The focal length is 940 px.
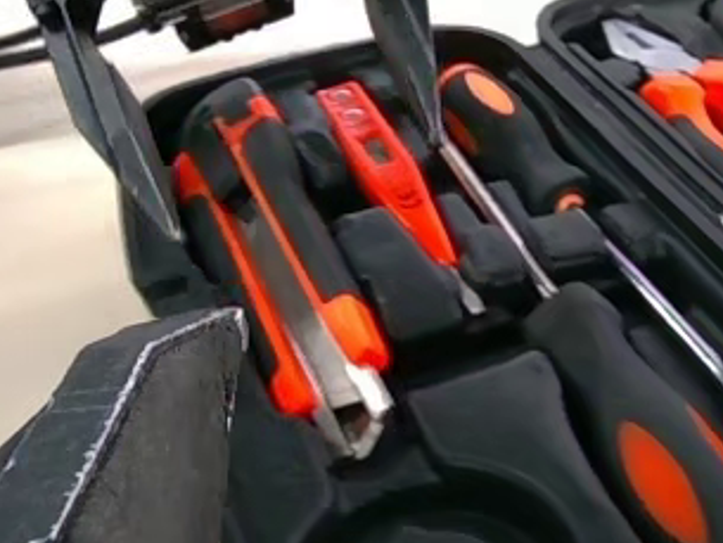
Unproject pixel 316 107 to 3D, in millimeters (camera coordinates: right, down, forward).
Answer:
(-14, -55, 322)

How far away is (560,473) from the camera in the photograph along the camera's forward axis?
190mm

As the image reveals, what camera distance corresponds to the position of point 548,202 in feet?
0.888

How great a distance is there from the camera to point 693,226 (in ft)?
0.793

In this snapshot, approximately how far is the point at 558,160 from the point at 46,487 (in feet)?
0.773

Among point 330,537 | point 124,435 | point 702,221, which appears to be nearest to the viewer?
point 124,435

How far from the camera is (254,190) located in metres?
0.273

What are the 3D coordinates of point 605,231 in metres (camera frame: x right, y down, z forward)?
(0.069, -0.012, 0.260)

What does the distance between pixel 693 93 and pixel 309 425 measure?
0.169 m

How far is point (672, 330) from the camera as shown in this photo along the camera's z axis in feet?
0.746

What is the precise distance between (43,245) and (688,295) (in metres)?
0.202

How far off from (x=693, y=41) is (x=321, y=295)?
0.593 feet

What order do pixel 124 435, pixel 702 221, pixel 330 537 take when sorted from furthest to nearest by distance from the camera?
pixel 702 221
pixel 330 537
pixel 124 435

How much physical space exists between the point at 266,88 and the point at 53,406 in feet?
0.874

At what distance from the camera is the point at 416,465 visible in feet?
0.663

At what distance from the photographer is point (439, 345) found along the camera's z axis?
0.238m

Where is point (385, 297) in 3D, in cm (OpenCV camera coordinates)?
(0.7, 0.7, 24.4)

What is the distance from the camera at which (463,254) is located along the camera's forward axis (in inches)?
9.96

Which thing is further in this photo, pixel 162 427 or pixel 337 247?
pixel 337 247

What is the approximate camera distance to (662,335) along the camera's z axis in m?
0.228

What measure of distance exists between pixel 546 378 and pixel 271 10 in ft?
0.489

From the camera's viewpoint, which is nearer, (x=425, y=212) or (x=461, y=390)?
(x=461, y=390)

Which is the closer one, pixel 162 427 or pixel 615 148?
pixel 162 427
